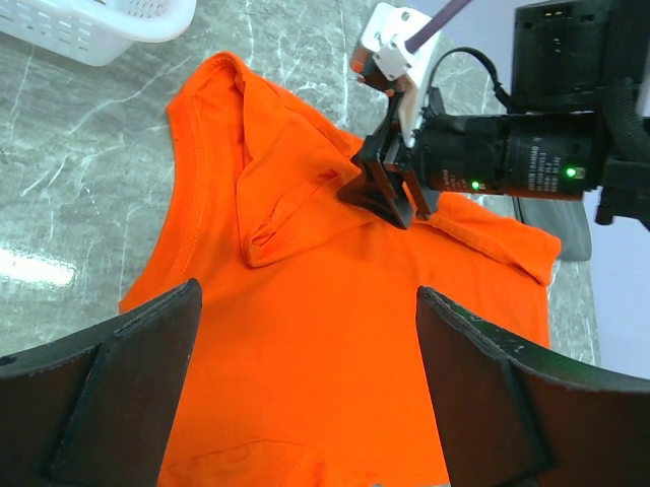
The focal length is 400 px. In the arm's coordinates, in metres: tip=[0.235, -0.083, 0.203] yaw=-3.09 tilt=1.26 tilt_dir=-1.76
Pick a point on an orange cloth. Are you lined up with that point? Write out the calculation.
Orange cloth: at (306, 393)
Where the gripper would land if lowered vertically: (162, 328)
Offset right in the image ≈ 0.129 m
Offset up in the image ≈ -0.048 m
Image right, in the arm's axes = (cos(yaw), sin(yaw)) = (cos(-3.09), sin(-3.09)) = (-0.999, -0.052)
Image up, in the arm's axes = (-sin(yaw), cos(yaw)) = (0.052, -0.999)
Move = offset right × image right + offset up × image up = 0.129 × (-0.999, -0.052) + (-0.048) × (0.052, -0.999) = (-0.131, 0.041) m
Target = tip + move = (0.235, -0.083) + (-0.131, 0.041) = (0.104, -0.042) m
Distance to move = √((-0.131)² + 0.041²) = 0.137 m
Lined up (within 0.02 m)? 0.137 ≥ 0.02, so no
